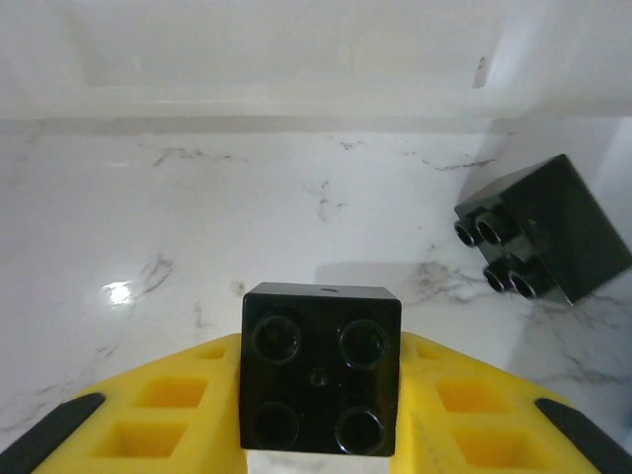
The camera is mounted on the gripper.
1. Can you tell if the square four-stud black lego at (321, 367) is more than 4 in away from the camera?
no
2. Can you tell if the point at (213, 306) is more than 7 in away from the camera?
no
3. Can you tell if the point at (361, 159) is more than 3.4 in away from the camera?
yes
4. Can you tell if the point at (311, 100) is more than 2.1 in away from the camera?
yes
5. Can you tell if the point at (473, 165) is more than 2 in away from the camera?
yes
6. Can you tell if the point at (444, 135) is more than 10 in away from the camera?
no
